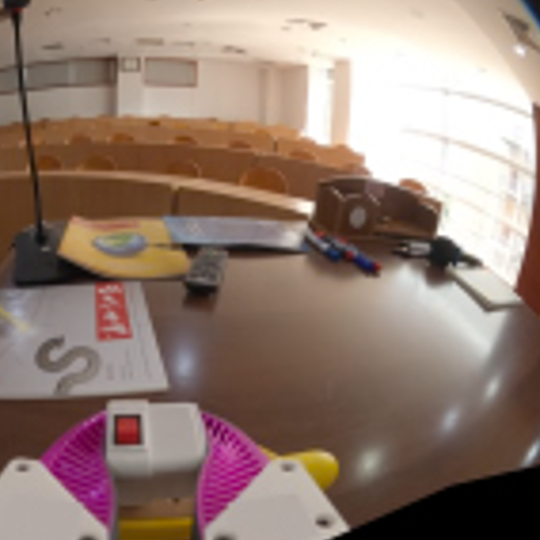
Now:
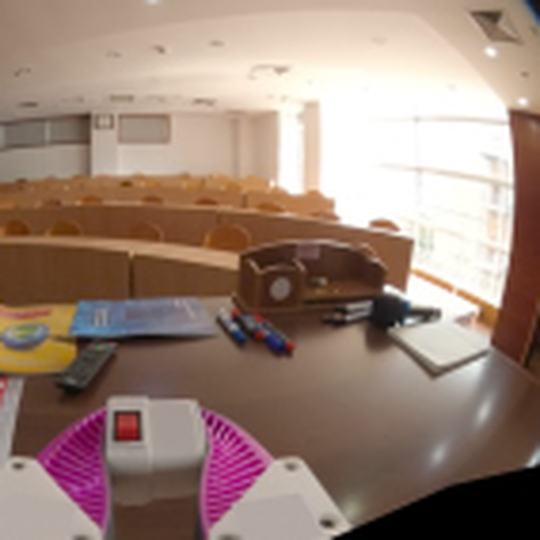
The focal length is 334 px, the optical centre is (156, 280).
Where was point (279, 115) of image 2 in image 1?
[309, 69]
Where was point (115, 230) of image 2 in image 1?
[148, 167]
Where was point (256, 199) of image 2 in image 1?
[287, 146]
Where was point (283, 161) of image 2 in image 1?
[310, 114]
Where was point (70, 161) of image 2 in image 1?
[94, 102]
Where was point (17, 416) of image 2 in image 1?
[150, 318]
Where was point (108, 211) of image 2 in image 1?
[141, 148]
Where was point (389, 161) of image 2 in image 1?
[417, 126]
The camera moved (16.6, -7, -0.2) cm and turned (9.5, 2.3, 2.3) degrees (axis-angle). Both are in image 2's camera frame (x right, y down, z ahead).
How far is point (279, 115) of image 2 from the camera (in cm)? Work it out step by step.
In image 1: (309, 69)
Lens distortion: too large to triangulate
Estimated depth ~ 588.4 cm
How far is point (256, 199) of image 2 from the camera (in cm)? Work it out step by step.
In image 1: (287, 146)
Lens distortion: too large to triangulate
Estimated depth ~ 393.4 cm
